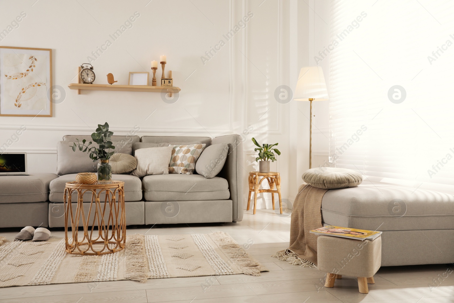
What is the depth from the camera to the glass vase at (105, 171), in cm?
243.0
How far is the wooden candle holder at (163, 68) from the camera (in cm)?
406.6
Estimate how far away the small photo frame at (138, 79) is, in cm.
407.8
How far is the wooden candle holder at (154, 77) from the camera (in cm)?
408.6
